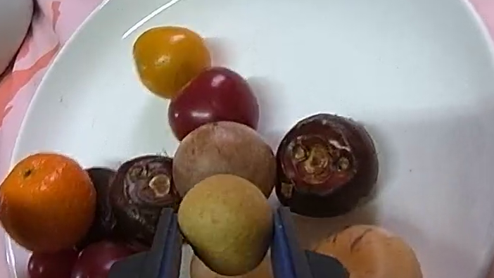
Picture-wise, does getting the larger greenish-brown round fruit at [224, 213] to the white oval dish at [333, 16] require moving it down or up? Answer in JSON.
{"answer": "up"}
Fingers open to 1 centimeter. Is the larger greenish-brown round fruit at [224, 213] narrow enough for them? Answer in JSON.
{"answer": false}
Is the larger greenish-brown round fruit at [224, 213] a place that the white oval dish at [333, 16] reaches by moving closer to the camera or farther from the camera? Answer in JSON.
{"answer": "closer"}
Reply with right or left: which side of the larger greenish-brown round fruit at [224, 213] is the white oval dish at [333, 16] on in the image? Answer in JSON.
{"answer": "right"}
